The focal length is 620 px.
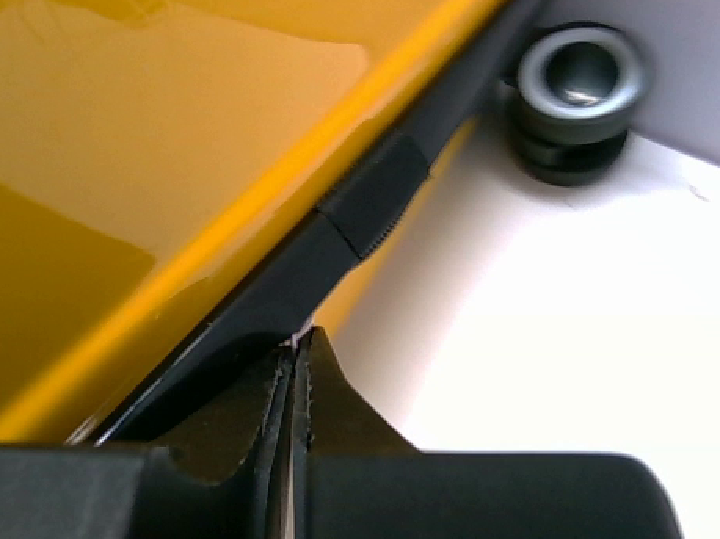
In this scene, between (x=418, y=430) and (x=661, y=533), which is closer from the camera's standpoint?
(x=661, y=533)

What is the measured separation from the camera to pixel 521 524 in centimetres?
3.2

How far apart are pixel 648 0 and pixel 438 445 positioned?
0.202m

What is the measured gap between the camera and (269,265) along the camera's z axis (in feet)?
0.397

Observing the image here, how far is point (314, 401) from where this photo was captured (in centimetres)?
9.6

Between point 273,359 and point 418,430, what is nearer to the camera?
point 273,359

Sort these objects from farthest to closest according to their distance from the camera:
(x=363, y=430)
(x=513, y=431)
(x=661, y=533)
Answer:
(x=513, y=431), (x=363, y=430), (x=661, y=533)

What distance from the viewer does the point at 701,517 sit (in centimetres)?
20.3

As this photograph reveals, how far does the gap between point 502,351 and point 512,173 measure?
9.3cm

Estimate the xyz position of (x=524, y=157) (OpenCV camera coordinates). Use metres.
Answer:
(0.074, -0.051, 0.283)

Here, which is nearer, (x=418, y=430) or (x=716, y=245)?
(x=418, y=430)

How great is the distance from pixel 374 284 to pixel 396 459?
0.226 meters

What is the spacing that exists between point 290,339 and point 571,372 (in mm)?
141

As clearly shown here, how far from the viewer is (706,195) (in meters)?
0.277

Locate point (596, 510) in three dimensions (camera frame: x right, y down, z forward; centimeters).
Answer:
(1.2, 1.3, 3.2)

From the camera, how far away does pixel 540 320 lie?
246 mm

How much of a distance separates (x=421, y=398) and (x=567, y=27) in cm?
16.8

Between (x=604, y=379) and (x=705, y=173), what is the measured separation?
118 millimetres

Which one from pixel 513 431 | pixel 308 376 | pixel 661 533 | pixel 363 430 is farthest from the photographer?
pixel 513 431

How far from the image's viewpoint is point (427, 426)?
223 mm

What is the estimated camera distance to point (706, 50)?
264 millimetres

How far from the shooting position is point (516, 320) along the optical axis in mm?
246

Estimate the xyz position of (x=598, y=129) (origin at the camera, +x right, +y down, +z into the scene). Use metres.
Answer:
(0.097, -0.057, 0.255)
